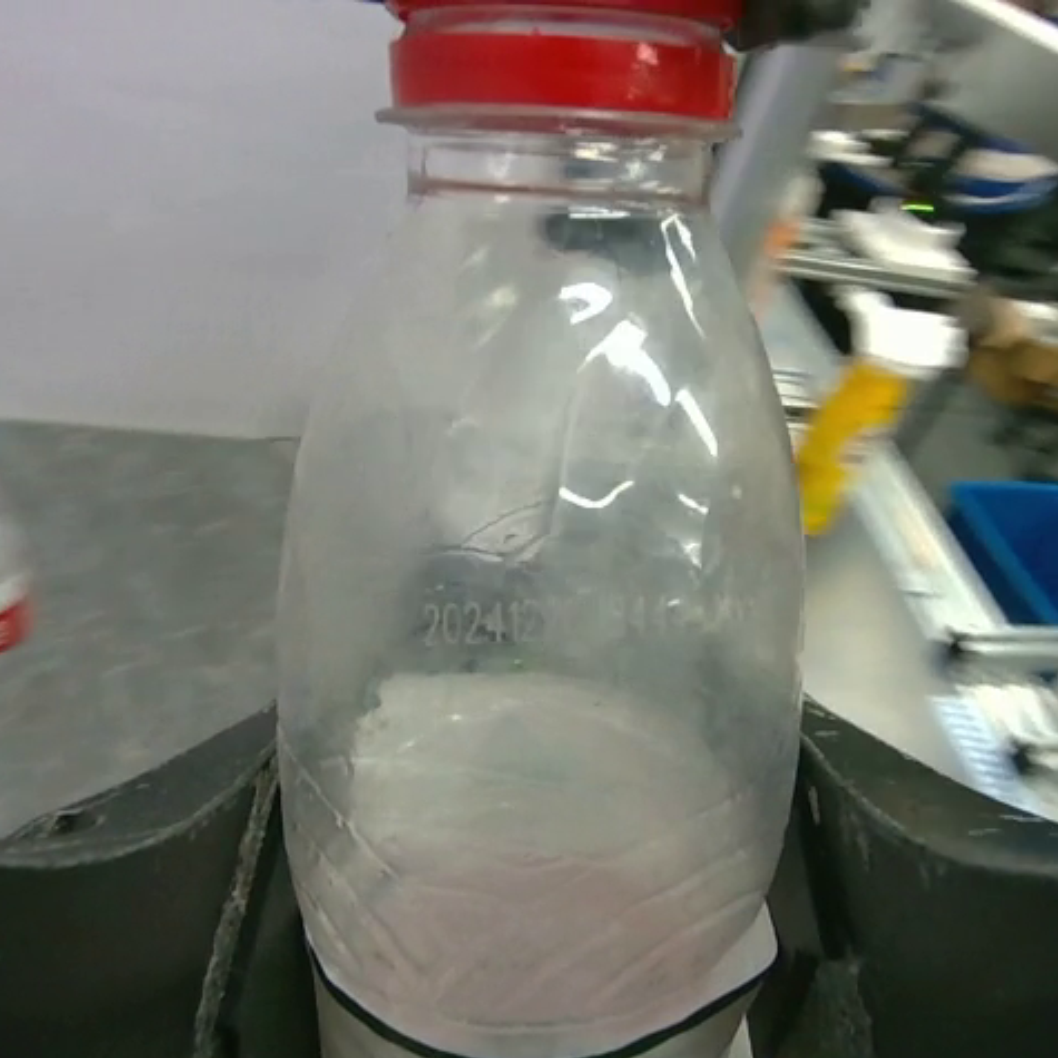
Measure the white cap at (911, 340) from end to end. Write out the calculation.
Physical size: about 9.3 cm
Edge pixels: (851, 321), (961, 357)
Apparent size = sqrt((961 - 851)^2 + (357 - 321)^2) = 116 px
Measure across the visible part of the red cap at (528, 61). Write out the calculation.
Physical size: about 3.0 cm
Edge pixels: (393, 61), (733, 61)
Apparent size = 733 - 393 = 340 px
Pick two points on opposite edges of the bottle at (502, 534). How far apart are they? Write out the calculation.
Physical size: about 5.2 cm
Edge pixels: (288, 534), (800, 534)
Apparent size = 800 - 288 = 512 px
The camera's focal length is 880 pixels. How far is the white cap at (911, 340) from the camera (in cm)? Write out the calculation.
Distance = focal length * physical size / apparent size = 880 * 9.3 / 116 = 70.6 cm
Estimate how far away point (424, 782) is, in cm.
7.8
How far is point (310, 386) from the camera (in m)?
0.786
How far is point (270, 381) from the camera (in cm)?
77.3
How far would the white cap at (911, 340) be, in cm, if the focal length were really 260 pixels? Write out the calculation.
Distance = focal length * physical size / apparent size = 260 * 9.3 / 116 = 20.8 cm
